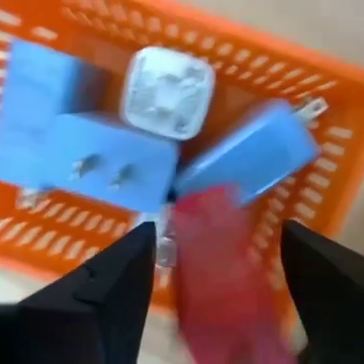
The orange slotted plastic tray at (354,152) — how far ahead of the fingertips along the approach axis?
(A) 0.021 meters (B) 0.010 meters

A

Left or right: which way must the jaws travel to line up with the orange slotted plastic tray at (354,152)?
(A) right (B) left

A

